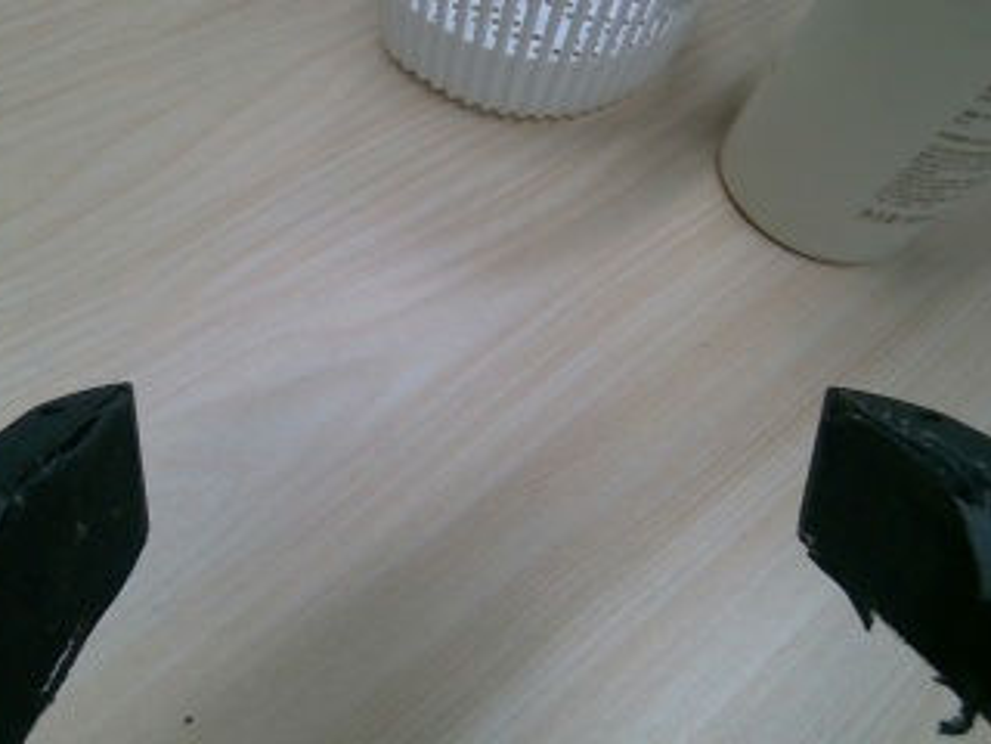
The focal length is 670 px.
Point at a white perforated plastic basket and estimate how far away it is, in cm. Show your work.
Pixel: (534, 57)
Endpoints: (394, 58), (670, 58)
Size in pixels = 670 - 394 = 276 px
Physical size ~ 10.8 cm
Depth = focal length * physical size / size in pixels = 670 * 10.8 / 276 = 26.2 cm
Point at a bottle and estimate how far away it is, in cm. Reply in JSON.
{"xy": [912, 91], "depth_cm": 19.4}
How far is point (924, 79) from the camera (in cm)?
19.0
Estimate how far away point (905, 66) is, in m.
0.191
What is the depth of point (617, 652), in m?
0.181
